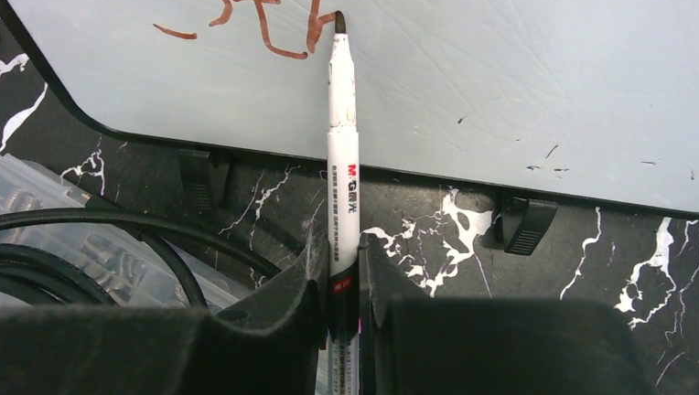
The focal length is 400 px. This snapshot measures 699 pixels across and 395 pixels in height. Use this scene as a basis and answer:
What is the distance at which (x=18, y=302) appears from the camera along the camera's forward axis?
0.164m

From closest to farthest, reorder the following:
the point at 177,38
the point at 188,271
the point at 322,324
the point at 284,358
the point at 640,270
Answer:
the point at 284,358 < the point at 322,324 < the point at 177,38 < the point at 188,271 < the point at 640,270

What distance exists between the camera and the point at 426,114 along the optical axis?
0.484 ft

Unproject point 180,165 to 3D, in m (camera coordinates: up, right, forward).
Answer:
(0.014, -0.072, 0.172)

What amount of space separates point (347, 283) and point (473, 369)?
96mm

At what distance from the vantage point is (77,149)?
0.210m

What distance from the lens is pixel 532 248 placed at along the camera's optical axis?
17.8 centimetres

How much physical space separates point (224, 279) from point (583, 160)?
0.567 ft

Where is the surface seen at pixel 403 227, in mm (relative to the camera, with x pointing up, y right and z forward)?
(-15, 28, 202)

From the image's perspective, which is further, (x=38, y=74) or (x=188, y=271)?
(x=38, y=74)

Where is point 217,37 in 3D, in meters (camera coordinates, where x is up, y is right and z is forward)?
(0.053, -0.043, 0.131)

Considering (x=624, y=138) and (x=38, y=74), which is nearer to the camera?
(x=624, y=138)

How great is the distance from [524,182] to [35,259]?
0.198m

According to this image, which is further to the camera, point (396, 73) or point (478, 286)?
point (478, 286)

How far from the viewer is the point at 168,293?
16.1cm

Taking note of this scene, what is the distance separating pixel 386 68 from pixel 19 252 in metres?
0.150

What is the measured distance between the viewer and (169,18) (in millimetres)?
128

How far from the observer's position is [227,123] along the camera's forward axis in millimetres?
163

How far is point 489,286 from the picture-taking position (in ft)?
0.654

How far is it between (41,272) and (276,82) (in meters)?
0.111

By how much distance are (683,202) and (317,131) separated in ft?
0.547

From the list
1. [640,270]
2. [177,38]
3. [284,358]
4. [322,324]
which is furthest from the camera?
[640,270]

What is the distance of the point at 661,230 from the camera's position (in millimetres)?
197
